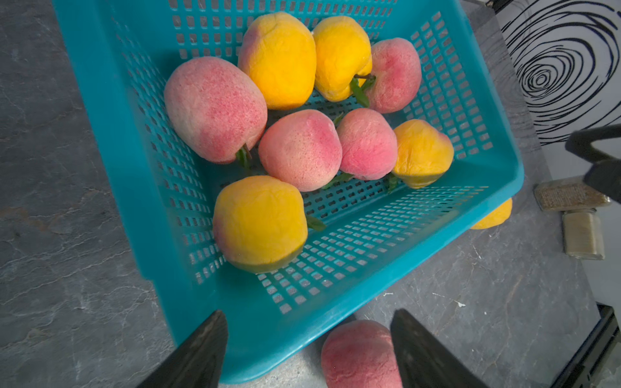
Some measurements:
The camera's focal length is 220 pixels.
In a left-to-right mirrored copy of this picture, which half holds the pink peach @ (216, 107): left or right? Right
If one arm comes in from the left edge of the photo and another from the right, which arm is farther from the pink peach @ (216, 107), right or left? Right
